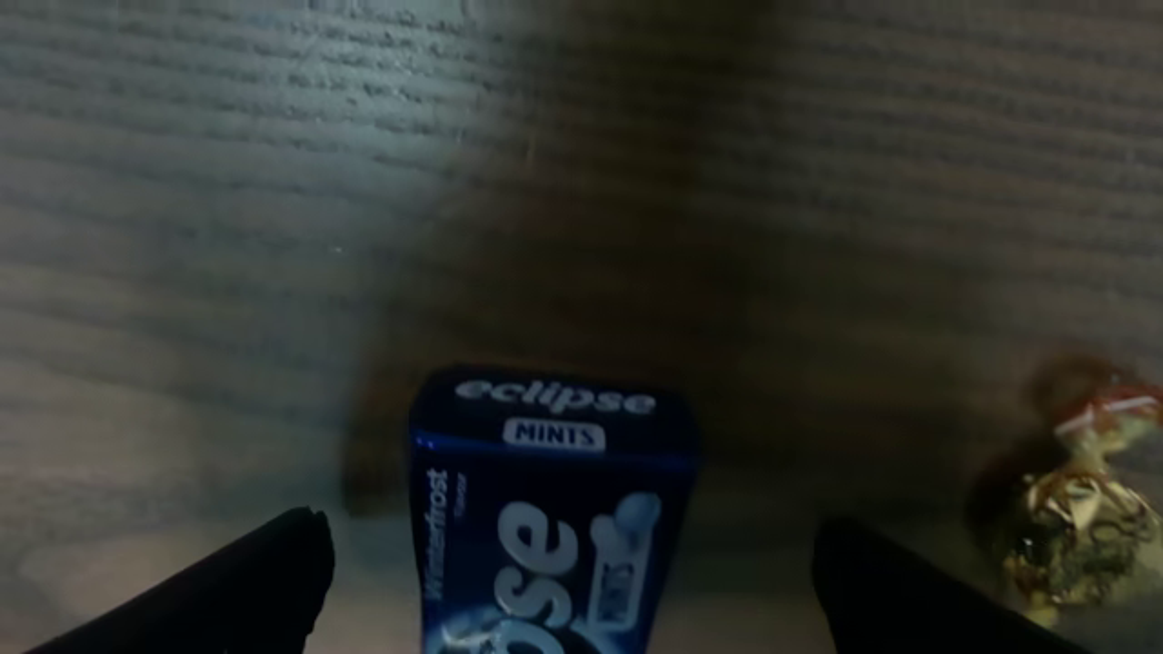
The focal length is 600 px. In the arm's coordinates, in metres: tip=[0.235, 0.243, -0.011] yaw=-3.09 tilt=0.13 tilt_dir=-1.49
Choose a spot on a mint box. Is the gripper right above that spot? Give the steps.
Mint box: pixel (553, 491)
Spot straight below the gripper: (579, 515)
Error right in the picture ≈ -0.003 m
Error up in the picture ≈ 0.019 m
Picture right, in the arm's axes = (cos(yaw), sin(yaw)) = (cos(-3.09), sin(-3.09)) = (-0.999, -0.052)
Picture up, in the arm's axes = (-sin(yaw), cos(yaw)) = (0.052, -0.999)
Move = error right × picture right + error up × picture up = -0.003 × (-0.999, -0.052) + 0.019 × (0.052, -0.999) = (0.004, -0.019) m
Target = tip + move = (0.235, 0.243) + (0.004, -0.019) = (0.239, 0.224) m
Length of the move = √(0.004² + (-0.019)²) = 0.019 m
Lined up (within 0.02 m)? 0.019 < 0.02, so yes
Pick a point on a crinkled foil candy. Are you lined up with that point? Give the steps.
Crinkled foil candy: pixel (1073, 518)
Spot straight below the gripper: (579, 515)
Error right in the picture ≈ 0.076 m
Error up in the picture ≈ 0.006 m
Picture right, in the arm's axes = (cos(yaw), sin(yaw)) = (cos(-3.09), sin(-3.09)) = (-0.999, -0.052)
Picture up, in the arm's axes = (-sin(yaw), cos(yaw)) = (0.052, -0.999)
Move = error right × picture right + error up × picture up = 0.076 × (-0.999, -0.052) + 0.006 × (0.052, -0.999) = (-0.076, -0.010) m
Target = tip + move = (0.235, 0.243) + (-0.076, -0.010) = (0.159, 0.233) m
Length of the move = √((-0.076)² + (-0.010)²) = 0.077 m
Lined up (within 0.02 m)? 0.077 ≥ 0.02, so no
